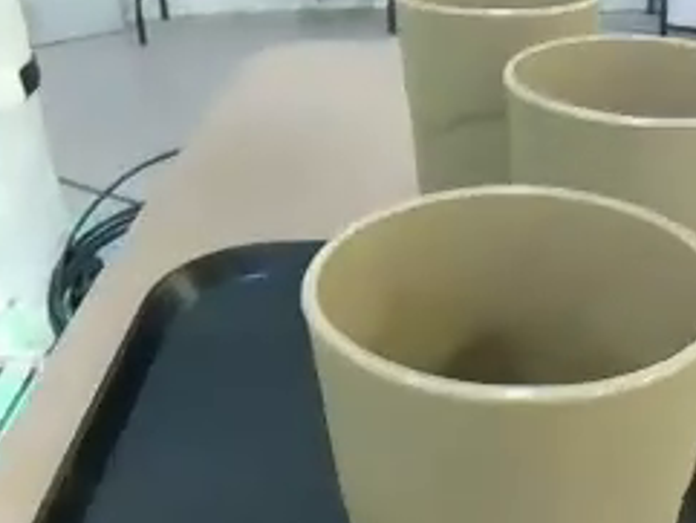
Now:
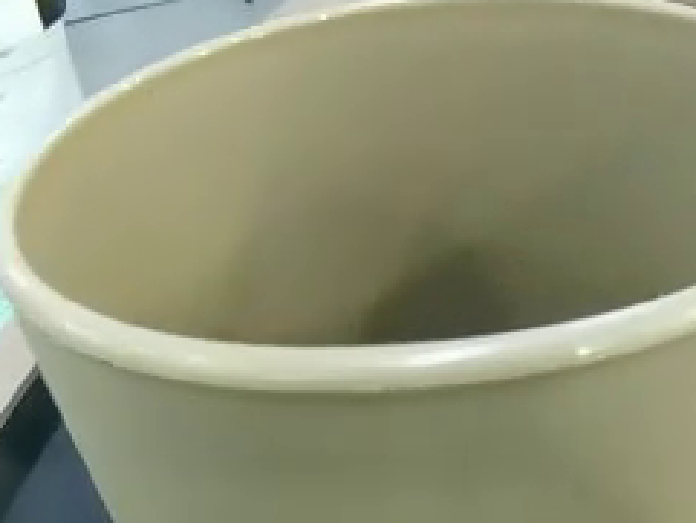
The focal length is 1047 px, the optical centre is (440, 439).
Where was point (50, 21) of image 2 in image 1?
[30, 91]
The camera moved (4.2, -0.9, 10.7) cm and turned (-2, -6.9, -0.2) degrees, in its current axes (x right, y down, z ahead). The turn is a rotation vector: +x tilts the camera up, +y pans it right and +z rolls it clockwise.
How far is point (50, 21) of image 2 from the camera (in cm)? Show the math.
Match in image 1: (30, 91)
Lens distortion: too large to triangulate
Depth ≈ 63.2 cm
